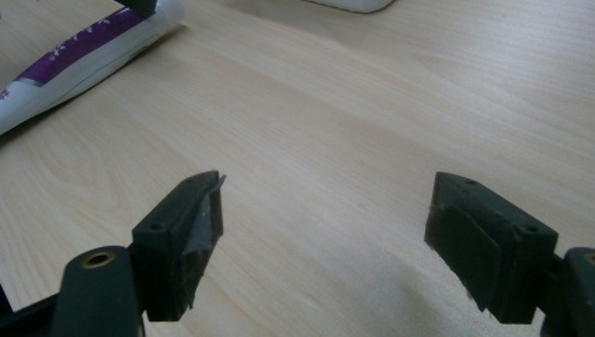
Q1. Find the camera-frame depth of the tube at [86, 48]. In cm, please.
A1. 22.5

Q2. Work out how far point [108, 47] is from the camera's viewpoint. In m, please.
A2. 0.233

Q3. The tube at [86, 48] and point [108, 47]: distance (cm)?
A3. 1.5

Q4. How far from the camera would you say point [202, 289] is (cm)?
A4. 14.0

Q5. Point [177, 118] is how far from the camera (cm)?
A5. 20.7

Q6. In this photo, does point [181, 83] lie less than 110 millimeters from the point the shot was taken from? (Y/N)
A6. N.

